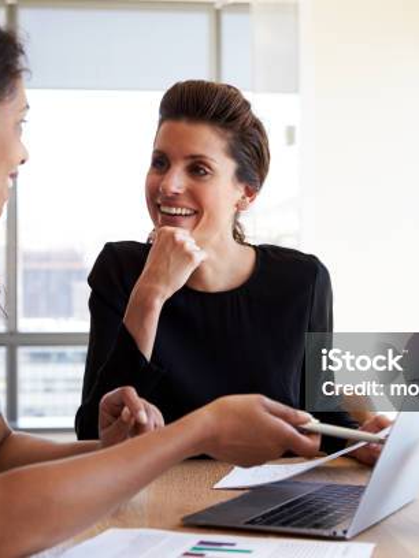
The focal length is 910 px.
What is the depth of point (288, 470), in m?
1.351
